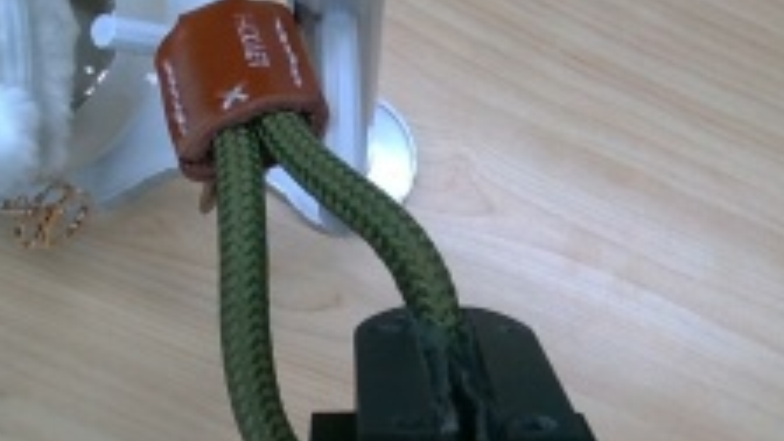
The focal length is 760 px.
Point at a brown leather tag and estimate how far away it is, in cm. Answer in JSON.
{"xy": [236, 75], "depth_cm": 11.5}
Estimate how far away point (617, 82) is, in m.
0.332
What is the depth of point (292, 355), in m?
0.332
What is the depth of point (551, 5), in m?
0.330
